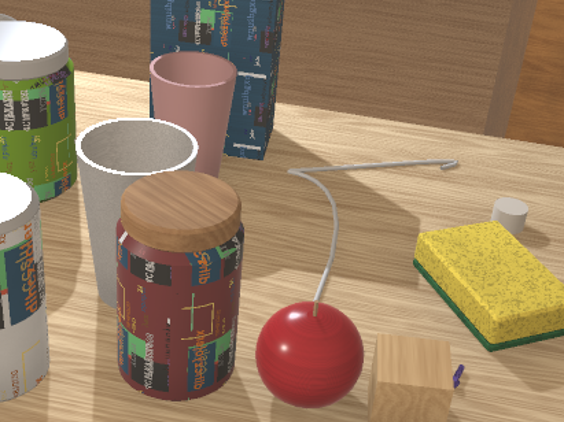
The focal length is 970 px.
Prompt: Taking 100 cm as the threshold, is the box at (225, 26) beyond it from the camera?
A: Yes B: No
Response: B

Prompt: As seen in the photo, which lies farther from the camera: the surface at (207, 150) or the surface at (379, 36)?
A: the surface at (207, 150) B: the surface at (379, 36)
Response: B

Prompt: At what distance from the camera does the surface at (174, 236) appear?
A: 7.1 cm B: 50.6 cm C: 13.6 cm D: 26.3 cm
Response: B

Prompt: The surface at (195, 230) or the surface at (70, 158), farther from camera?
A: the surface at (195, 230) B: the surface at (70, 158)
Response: B

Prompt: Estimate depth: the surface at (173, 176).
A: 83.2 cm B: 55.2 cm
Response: B

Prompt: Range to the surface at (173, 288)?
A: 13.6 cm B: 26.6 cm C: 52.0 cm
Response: C

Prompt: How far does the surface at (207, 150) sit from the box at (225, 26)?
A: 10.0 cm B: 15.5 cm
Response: A

